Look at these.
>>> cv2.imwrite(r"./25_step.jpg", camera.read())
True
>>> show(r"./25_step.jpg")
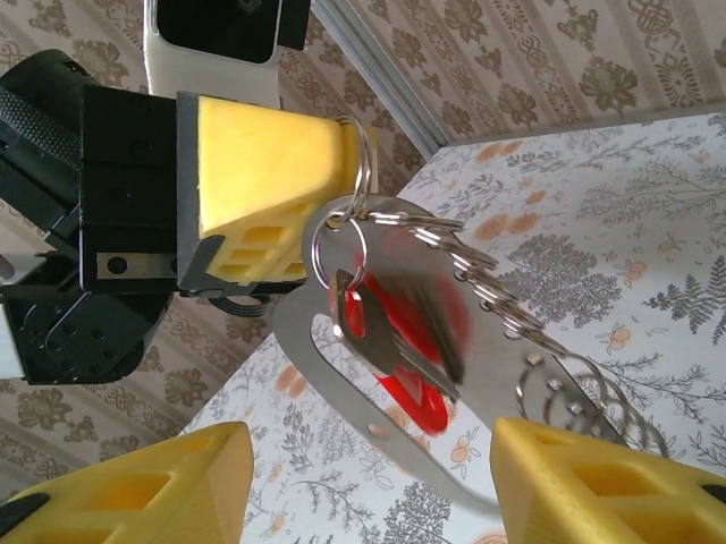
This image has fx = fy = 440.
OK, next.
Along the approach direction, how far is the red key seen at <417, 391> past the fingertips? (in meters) around 0.017 meters
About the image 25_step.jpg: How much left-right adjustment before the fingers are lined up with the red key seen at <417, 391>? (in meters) right: 0.012 meters
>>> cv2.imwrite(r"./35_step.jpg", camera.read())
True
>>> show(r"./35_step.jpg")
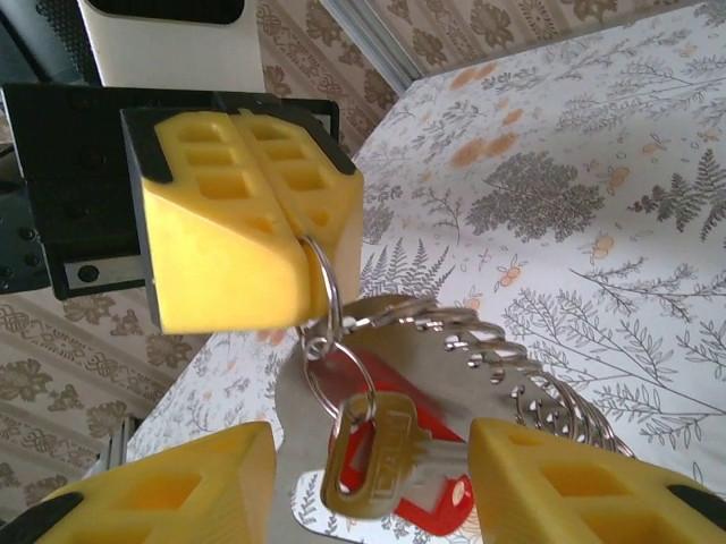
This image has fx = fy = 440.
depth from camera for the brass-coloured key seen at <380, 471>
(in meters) around 0.089 meters
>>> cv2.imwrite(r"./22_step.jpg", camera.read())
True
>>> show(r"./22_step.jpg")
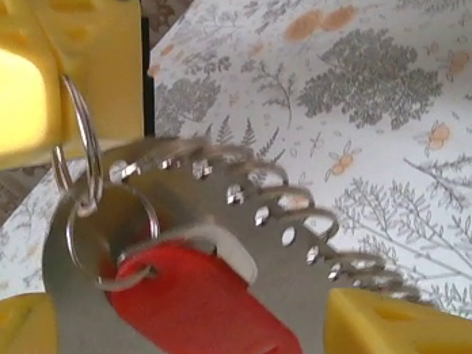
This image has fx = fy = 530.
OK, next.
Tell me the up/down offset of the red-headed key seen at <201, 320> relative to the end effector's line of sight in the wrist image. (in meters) down: 0.010 meters
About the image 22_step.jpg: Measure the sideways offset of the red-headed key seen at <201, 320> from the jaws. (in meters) right: 0.002 meters
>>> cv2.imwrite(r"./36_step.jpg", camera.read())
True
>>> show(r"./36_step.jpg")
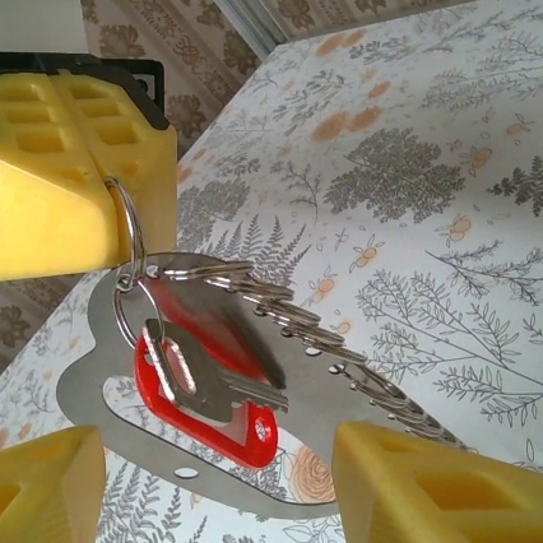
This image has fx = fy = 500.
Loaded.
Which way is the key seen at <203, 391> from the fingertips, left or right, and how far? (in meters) left: 0.003 meters
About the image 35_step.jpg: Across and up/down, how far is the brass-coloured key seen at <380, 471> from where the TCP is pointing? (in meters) right: 0.002 meters / down: 0.003 meters
